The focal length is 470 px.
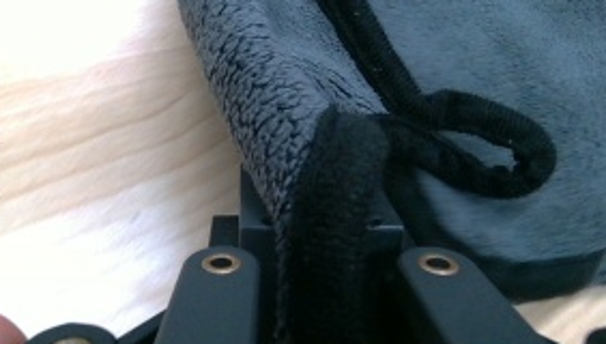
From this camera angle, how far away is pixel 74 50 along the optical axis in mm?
141

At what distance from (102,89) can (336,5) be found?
0.073m

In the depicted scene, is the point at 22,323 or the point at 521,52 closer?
the point at 22,323

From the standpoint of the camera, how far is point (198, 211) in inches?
4.92

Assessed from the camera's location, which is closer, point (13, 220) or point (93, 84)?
point (13, 220)

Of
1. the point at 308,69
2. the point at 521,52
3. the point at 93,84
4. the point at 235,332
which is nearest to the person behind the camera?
the point at 235,332

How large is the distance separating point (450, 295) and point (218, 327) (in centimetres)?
3.4

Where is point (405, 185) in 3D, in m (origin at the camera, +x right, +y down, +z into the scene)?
(0.026, 0.004, 0.126)

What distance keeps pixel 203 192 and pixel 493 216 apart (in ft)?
0.268

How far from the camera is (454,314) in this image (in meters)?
0.065

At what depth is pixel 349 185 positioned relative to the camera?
3.10 inches

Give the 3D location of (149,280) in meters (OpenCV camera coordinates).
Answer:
(-0.038, 0.027, 0.112)

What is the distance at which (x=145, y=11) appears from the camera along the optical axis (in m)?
0.157

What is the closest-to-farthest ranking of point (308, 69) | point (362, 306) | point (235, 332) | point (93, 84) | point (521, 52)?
point (235, 332) → point (362, 306) → point (308, 69) → point (93, 84) → point (521, 52)

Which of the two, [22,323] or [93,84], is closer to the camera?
[22,323]

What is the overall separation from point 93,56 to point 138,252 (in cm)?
6.7

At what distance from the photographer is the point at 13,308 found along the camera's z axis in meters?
0.100

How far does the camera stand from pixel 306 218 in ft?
0.256

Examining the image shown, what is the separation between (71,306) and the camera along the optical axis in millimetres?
104

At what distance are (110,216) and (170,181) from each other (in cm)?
1.9

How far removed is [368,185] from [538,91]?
0.108 metres

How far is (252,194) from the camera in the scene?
0.309 ft

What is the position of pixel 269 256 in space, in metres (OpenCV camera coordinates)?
(-0.006, 0.015, 0.083)
